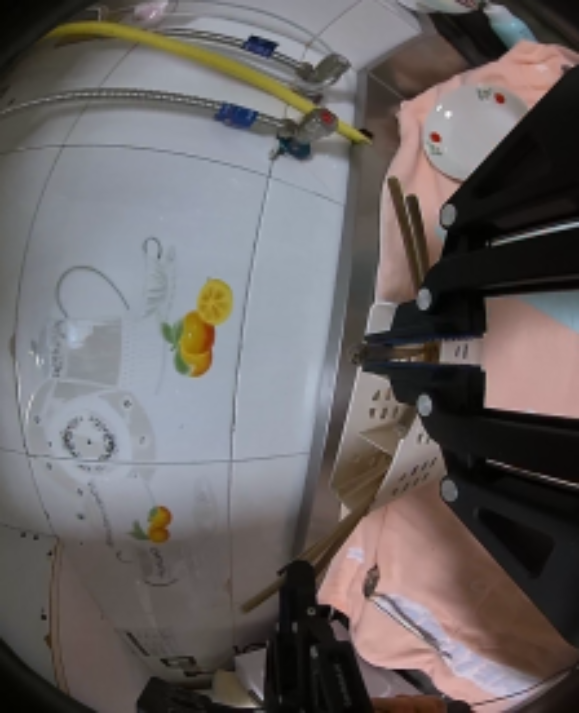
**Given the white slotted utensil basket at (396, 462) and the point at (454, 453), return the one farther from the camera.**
the white slotted utensil basket at (396, 462)

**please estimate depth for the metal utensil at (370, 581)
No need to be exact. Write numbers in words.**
thirty-two centimetres

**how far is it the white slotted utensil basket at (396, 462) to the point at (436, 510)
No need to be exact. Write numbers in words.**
seventeen centimetres

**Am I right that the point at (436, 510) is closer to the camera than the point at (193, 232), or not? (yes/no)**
no

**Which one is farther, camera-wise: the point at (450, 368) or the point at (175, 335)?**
the point at (175, 335)

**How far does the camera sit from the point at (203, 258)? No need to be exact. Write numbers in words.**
twenty-five centimetres

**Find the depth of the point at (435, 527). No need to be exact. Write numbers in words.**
twenty-eight centimetres

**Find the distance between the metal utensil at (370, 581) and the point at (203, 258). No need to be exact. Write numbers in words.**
fifty-one centimetres

